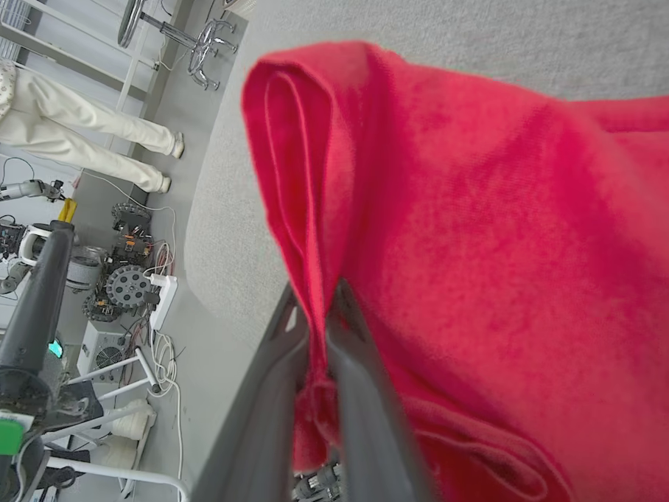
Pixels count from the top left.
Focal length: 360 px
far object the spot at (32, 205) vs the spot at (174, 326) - the spot at (32, 205)
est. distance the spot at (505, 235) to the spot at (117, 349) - 1.96 m
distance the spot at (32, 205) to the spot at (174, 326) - 1.13 m
